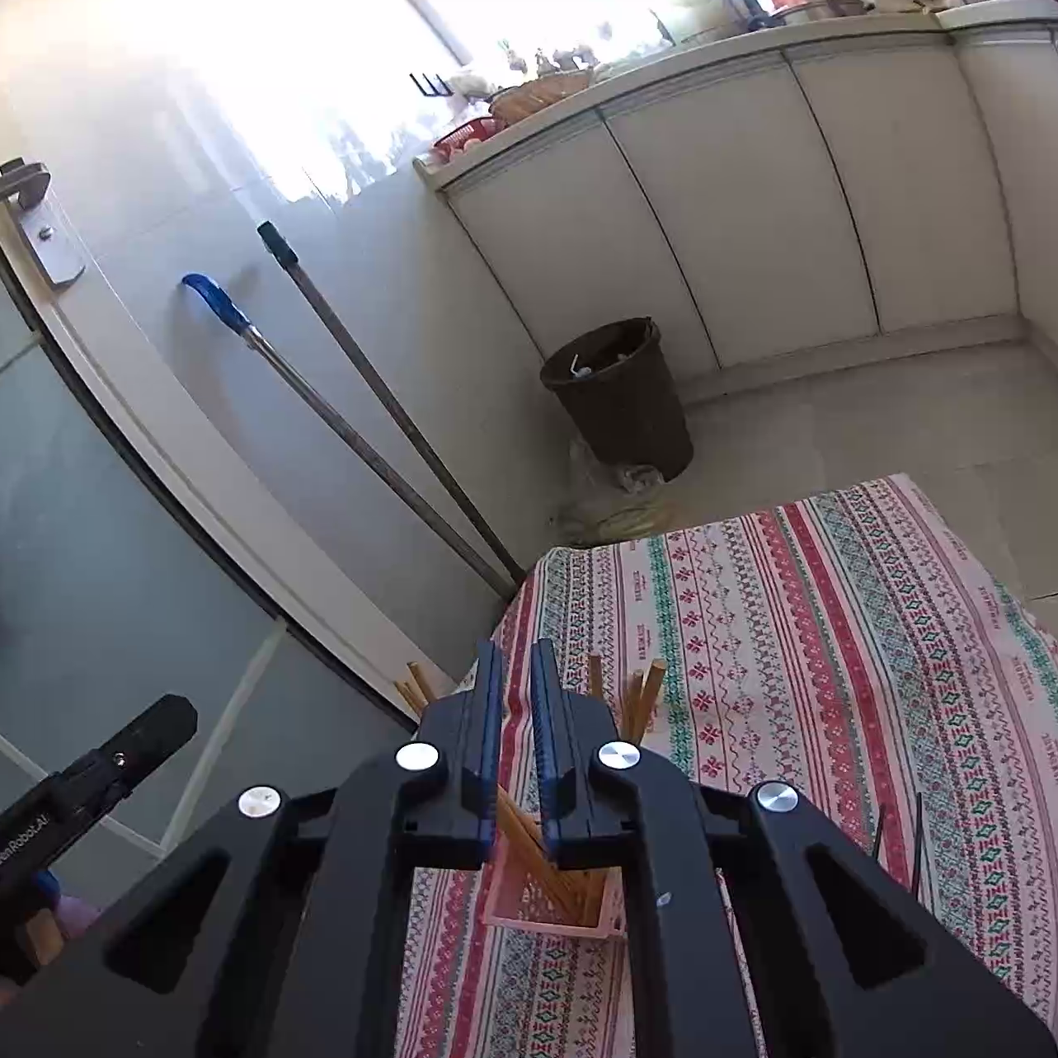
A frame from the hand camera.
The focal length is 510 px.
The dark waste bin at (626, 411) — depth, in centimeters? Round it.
91 cm
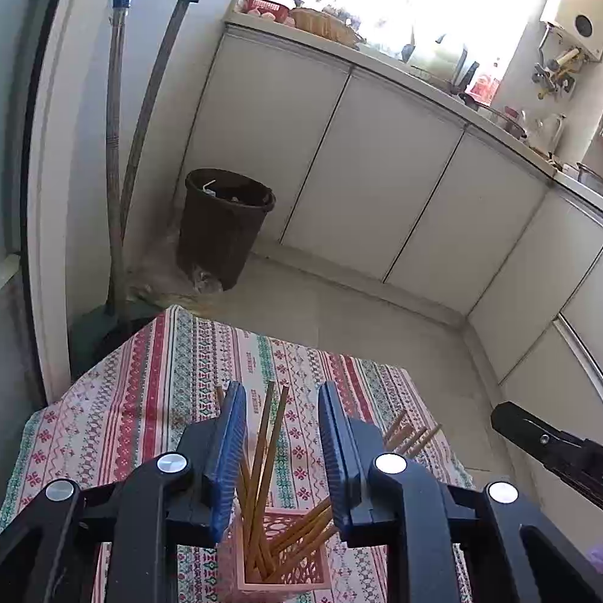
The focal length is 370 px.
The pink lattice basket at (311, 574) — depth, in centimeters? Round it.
26 cm
